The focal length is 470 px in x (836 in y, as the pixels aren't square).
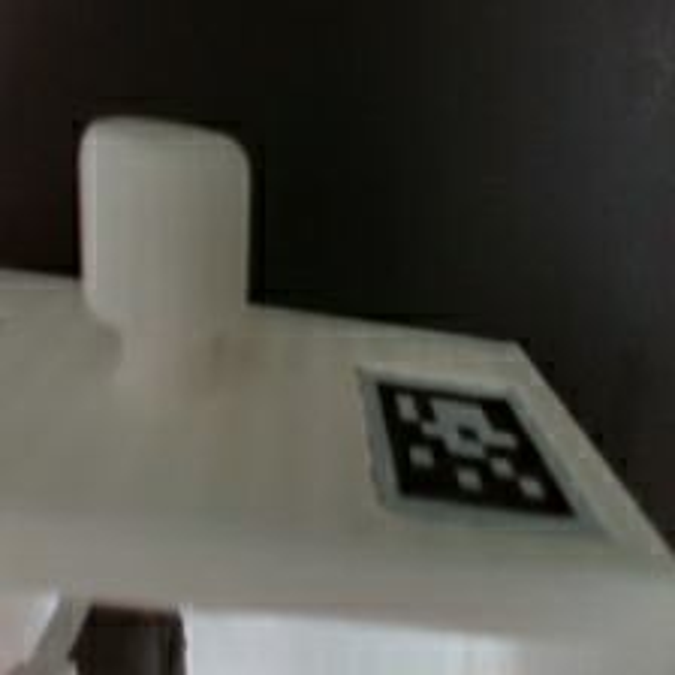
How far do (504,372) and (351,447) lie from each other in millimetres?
27

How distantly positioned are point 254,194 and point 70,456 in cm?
4.0

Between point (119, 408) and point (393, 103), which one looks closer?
point (119, 408)

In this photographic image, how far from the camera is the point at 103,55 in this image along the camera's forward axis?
0.248ft

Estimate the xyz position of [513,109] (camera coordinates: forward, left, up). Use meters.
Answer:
(0.081, -0.029, 0.021)

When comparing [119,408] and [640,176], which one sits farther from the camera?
[640,176]

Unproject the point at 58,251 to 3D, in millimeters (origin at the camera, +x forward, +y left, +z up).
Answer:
(80, 47, 8)

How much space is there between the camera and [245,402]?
6.0cm

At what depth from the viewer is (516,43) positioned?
0.259ft

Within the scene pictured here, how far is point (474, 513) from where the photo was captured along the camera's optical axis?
51 mm

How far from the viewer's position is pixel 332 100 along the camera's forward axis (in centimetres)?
7.9

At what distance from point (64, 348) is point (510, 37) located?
72mm

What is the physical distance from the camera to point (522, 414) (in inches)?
2.52

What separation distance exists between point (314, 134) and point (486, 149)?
29 millimetres

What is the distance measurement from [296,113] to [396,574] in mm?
49

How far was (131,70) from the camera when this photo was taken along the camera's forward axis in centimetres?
7.6

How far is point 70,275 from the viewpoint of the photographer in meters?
0.08

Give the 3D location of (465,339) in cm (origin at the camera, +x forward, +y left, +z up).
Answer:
(8.6, -2.2, -0.1)

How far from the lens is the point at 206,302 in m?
0.06

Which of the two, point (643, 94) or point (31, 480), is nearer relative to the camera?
point (31, 480)
